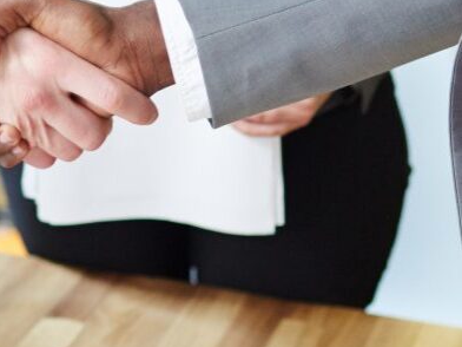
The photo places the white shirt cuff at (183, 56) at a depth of 1.63 meters.
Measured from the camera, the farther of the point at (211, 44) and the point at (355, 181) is the point at (355, 181).
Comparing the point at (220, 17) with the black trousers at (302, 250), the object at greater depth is the black trousers at (302, 250).
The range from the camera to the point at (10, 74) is 1.71 meters.
